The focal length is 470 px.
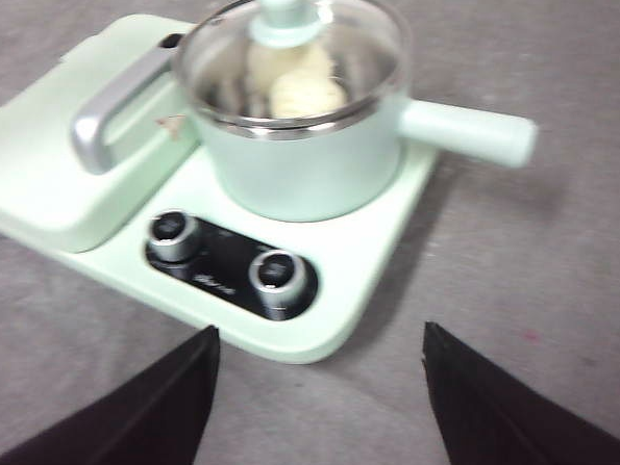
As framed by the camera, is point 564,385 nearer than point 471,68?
Yes

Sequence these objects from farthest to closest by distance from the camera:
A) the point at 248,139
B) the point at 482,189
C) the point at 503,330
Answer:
1. the point at 482,189
2. the point at 503,330
3. the point at 248,139

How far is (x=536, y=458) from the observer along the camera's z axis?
6.9 centimetres

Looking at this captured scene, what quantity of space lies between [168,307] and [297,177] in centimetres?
12.2

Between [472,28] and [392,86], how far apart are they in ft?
1.146

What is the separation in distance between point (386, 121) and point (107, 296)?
0.258 metres

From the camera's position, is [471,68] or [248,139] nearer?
[248,139]

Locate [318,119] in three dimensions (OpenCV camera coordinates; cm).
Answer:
(0.5, -6.5, 26.7)

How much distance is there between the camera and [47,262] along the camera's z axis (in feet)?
1.345

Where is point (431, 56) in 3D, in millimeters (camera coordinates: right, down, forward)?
(140, -202, 535)

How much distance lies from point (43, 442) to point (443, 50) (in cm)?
56.2

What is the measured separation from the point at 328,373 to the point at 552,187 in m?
0.250

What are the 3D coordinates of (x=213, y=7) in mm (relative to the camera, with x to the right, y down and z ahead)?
(-136, -317, 663)

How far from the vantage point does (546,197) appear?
1.297ft

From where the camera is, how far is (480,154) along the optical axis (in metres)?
0.291

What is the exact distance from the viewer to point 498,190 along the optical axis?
1.329 ft

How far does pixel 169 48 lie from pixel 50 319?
23.2 cm

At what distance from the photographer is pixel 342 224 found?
0.334 meters

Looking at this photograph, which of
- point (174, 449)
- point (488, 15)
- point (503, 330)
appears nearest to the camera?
point (174, 449)

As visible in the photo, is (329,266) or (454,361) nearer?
(454,361)

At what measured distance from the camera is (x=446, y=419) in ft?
0.341

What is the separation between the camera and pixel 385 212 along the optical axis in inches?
13.22

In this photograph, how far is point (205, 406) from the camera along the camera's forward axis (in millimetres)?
113
